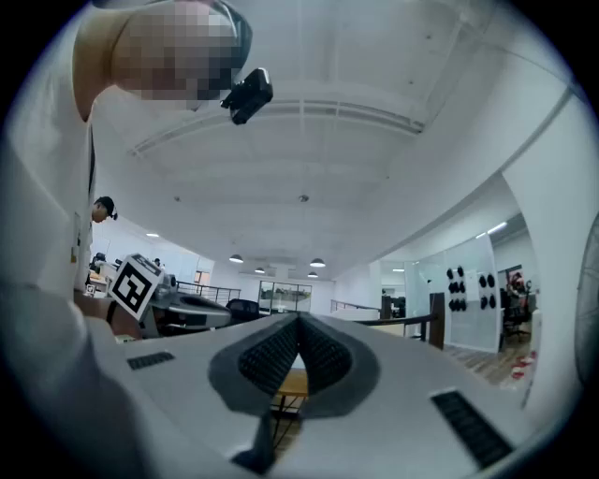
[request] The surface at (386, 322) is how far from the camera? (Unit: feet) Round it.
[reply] 4 feet
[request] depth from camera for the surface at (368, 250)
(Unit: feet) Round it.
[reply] 11 feet
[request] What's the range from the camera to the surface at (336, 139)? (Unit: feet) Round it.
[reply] 7 feet
